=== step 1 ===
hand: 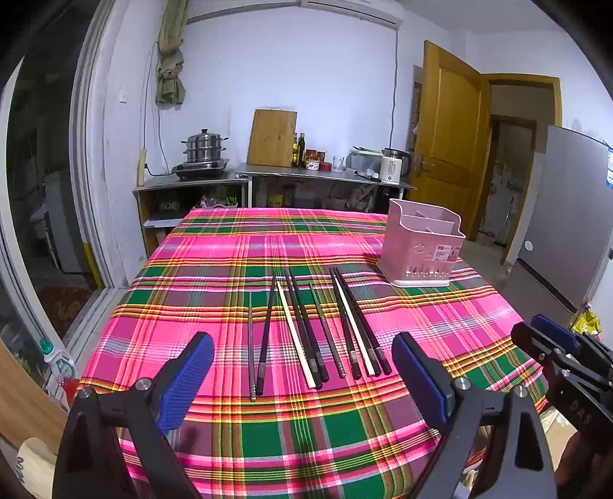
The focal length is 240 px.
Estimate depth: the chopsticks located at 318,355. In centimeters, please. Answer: Depth: 26.7 cm.
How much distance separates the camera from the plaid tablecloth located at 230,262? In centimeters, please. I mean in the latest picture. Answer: It's 43.4 cm away.
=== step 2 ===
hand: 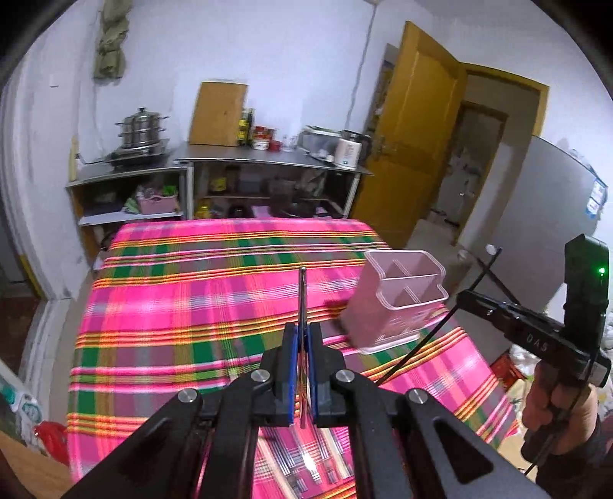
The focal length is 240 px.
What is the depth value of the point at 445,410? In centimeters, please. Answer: The camera is 5.4 cm from the point at 445,410.
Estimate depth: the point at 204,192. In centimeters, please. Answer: Somewhere near 141.1 cm.
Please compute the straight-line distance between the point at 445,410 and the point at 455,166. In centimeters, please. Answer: approx 412.8 cm
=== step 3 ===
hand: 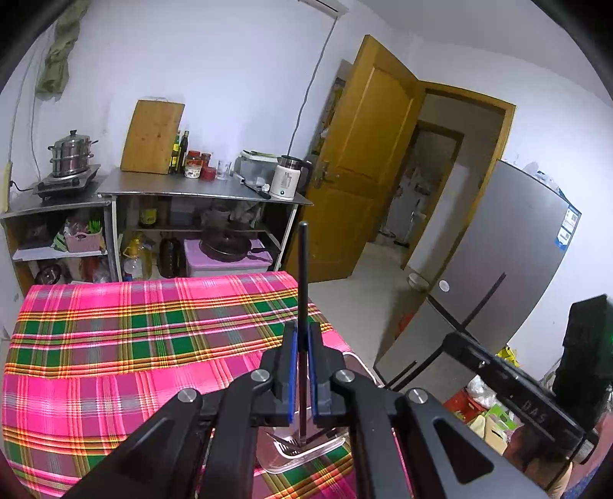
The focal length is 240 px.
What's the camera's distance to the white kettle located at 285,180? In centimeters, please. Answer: Approximately 122.6 cm.
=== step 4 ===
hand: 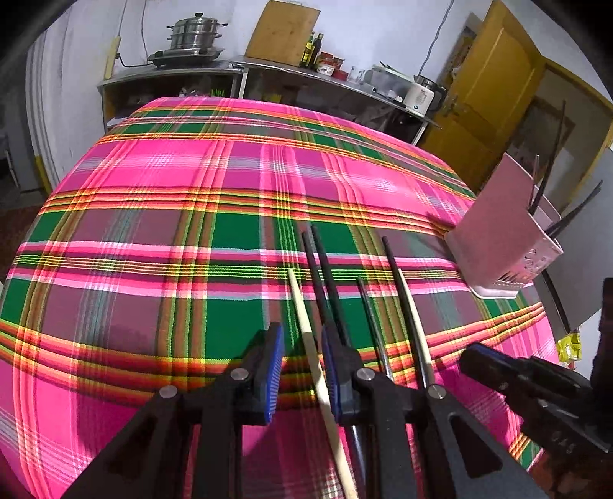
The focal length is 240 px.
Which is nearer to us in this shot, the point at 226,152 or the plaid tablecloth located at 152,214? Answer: the plaid tablecloth located at 152,214
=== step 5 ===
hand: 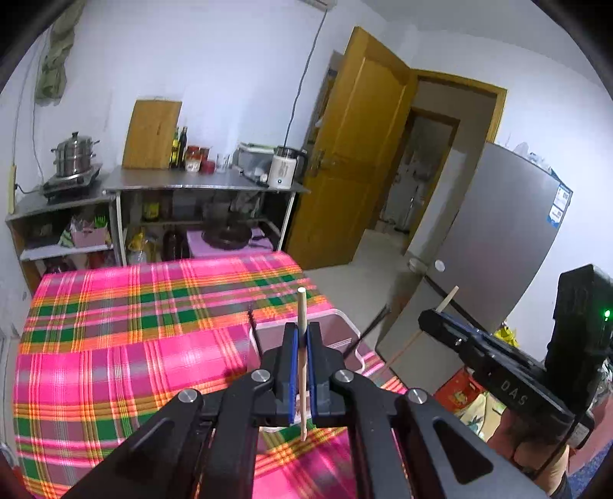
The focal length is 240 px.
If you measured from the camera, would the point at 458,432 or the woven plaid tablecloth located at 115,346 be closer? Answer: The point at 458,432 is the nearer one.
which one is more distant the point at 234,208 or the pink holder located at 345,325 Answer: It would be the point at 234,208.
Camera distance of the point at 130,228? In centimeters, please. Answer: Approximately 117.4 cm.
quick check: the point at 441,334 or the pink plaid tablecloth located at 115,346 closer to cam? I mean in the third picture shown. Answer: The pink plaid tablecloth located at 115,346 is in front.
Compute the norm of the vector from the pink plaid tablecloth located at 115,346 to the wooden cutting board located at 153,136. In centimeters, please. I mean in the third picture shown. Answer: roughly 125.8 cm
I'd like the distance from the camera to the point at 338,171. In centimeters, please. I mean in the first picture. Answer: Close to 162.9 cm.
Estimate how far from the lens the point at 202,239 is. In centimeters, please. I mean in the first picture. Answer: It's 50.7 cm away.
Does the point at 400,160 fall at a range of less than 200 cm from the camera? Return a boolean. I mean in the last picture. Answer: False
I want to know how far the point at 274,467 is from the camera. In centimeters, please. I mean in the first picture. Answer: I'd estimate 15.0 cm.
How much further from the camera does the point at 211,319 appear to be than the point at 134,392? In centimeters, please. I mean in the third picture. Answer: Something like 19.6 cm.
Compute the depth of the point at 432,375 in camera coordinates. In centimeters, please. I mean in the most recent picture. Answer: The camera is 112.9 cm from the point at 432,375.
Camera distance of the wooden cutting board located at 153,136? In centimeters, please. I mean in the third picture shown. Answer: It's 100.2 cm away.
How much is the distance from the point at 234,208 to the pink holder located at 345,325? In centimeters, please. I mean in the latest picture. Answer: I'd say 141.8 cm.
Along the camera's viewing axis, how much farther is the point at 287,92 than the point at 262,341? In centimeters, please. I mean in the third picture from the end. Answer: Looks like 84.0 cm.
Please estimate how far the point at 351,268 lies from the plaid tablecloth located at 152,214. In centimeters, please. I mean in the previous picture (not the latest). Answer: approx 16.5 cm
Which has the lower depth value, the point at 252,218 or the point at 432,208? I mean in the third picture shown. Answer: Looks like the point at 252,218.
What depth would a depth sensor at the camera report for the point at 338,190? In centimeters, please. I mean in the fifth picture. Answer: 169.0 cm or so.
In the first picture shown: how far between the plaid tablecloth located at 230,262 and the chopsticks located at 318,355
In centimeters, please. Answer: Looks like 25.7 cm.
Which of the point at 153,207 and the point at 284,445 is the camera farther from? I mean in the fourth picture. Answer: The point at 153,207 lies farther out.
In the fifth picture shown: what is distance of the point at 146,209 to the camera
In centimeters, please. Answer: Roughly 119.9 cm from the viewpoint.
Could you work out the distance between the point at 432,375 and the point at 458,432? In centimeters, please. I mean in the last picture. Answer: That's roughly 142.1 cm.
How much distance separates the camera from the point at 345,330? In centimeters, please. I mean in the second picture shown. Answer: It's about 40.0 cm away.
